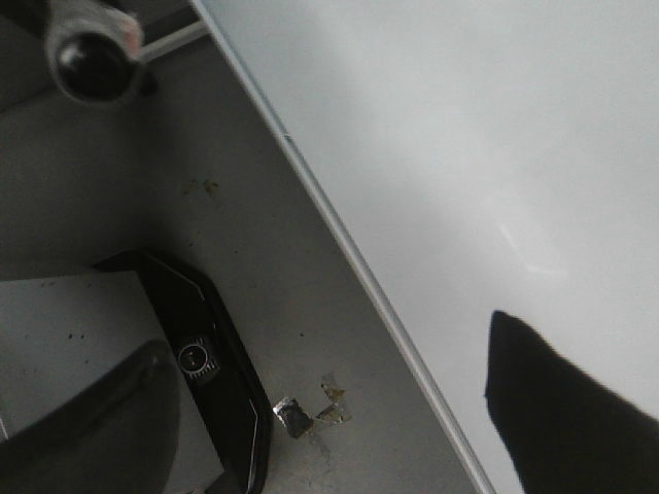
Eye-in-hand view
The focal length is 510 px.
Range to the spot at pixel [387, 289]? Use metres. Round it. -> Roughly 0.41m.
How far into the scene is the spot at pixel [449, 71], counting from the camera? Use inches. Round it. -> Somewhere near 12in.
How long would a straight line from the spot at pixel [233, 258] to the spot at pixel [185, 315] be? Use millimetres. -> roughly 212mm
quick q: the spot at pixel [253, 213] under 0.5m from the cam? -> No.
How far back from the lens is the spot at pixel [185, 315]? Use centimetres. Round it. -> Depth: 95cm.
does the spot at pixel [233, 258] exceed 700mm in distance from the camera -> Yes.
